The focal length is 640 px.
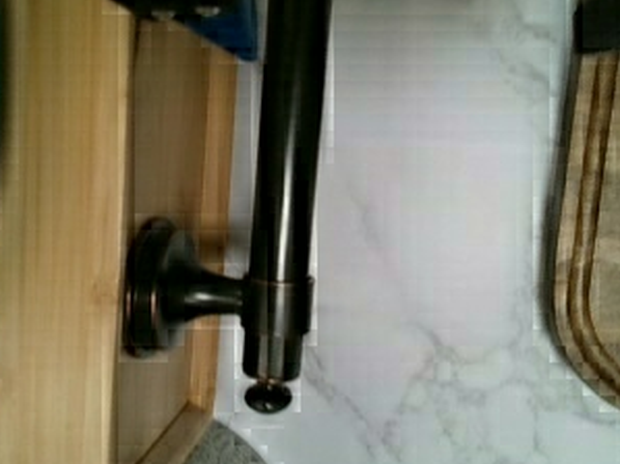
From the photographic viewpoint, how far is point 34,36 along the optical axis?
0.586 feet

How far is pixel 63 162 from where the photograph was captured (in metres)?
0.182

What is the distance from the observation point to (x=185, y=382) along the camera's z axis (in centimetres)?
29.2

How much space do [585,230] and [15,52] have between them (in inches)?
8.97

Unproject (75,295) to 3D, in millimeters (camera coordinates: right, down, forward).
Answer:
(-69, 19, 186)

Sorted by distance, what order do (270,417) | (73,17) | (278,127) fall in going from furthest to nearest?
(270,417), (278,127), (73,17)

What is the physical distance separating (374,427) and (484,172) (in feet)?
0.436

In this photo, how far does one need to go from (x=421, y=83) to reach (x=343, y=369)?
0.461 ft

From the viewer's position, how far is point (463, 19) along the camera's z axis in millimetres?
286

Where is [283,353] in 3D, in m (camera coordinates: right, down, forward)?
(-0.009, 0.042, 0.221)

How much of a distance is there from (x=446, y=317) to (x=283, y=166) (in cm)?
13.1

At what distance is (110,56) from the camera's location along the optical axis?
0.578 feet

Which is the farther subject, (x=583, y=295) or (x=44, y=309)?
(x=583, y=295)

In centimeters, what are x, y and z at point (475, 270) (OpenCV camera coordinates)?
(7.6, 1.8, 29.9)

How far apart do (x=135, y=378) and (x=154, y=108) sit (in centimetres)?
9.4

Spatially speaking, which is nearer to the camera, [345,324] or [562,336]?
[562,336]

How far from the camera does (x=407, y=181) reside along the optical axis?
298mm

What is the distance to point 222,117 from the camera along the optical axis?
28.9cm

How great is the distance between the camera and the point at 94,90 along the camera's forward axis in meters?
0.178

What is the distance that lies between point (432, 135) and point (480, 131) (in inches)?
0.82

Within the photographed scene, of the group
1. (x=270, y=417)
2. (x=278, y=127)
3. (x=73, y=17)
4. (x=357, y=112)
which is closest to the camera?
(x=73, y=17)

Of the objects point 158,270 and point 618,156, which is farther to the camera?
point 618,156

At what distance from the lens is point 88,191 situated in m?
0.182
